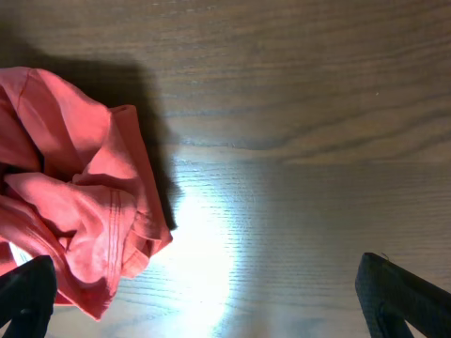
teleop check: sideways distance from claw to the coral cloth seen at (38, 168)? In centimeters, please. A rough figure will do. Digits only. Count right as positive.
-14

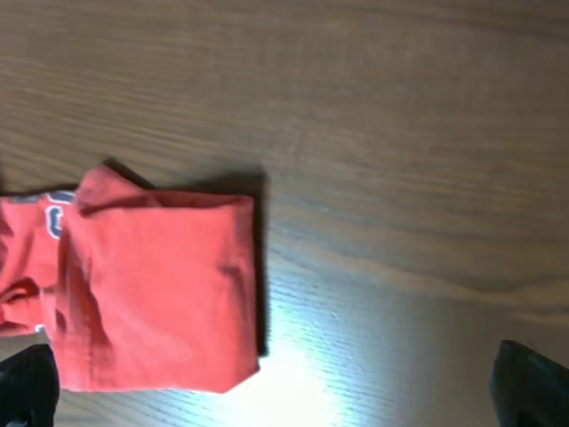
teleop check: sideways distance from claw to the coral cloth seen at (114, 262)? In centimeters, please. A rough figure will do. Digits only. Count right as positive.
-13

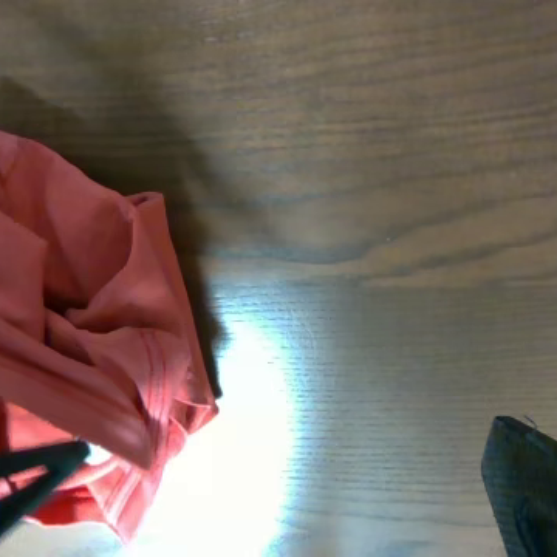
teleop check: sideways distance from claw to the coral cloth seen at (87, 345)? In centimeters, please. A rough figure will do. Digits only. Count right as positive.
-7

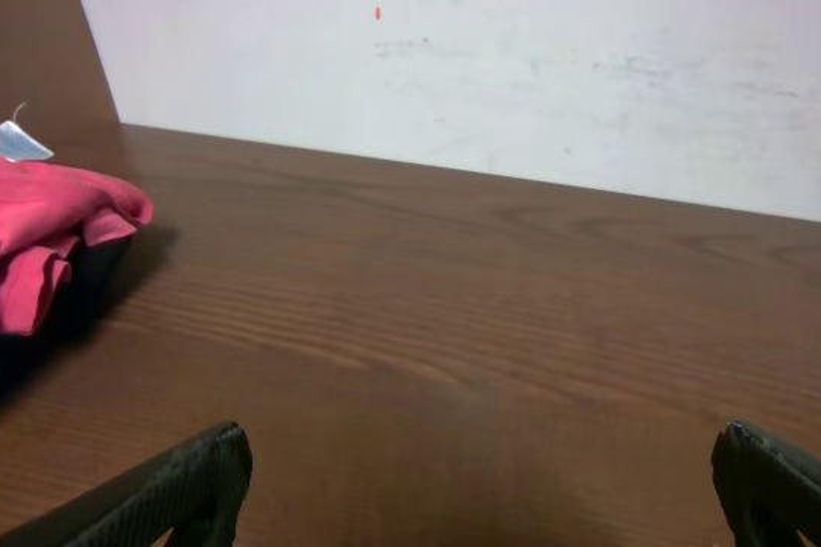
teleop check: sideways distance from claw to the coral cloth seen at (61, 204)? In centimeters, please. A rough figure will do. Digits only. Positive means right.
-27

